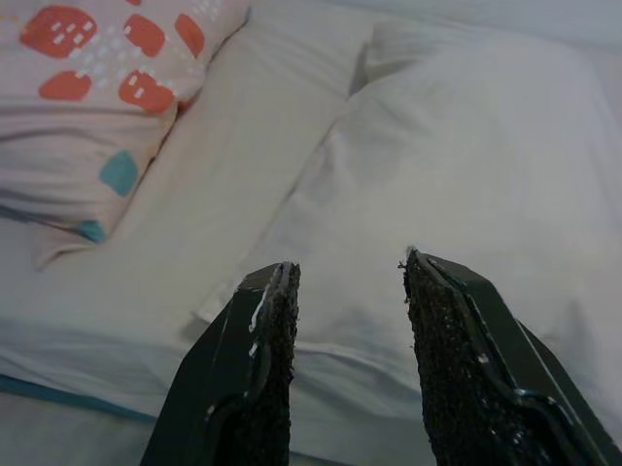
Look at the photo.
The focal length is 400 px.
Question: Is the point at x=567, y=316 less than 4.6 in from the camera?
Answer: No

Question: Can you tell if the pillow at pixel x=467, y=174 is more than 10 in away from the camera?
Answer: Yes

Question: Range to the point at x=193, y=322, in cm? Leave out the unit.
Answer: 43.0

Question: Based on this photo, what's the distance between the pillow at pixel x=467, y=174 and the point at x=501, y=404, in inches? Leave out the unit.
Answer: 11.9

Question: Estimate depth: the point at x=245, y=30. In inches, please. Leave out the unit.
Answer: 32.0

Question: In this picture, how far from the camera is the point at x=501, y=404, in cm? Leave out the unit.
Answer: 6.2

